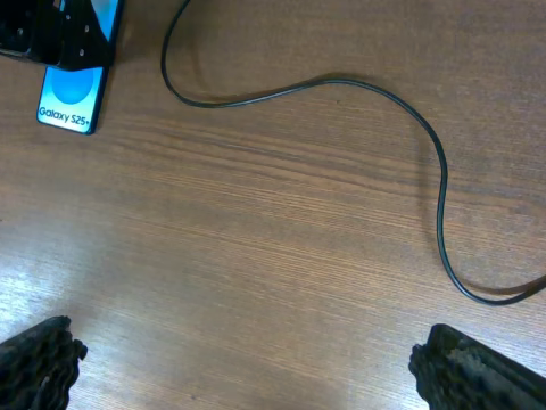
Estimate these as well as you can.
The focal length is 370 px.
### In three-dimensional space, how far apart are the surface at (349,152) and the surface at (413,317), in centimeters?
15.3

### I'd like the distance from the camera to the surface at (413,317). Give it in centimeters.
32.5

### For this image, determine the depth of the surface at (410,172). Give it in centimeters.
32.5

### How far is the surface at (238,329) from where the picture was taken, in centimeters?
35.5

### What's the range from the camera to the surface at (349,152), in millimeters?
335

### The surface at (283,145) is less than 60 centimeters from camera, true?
Yes

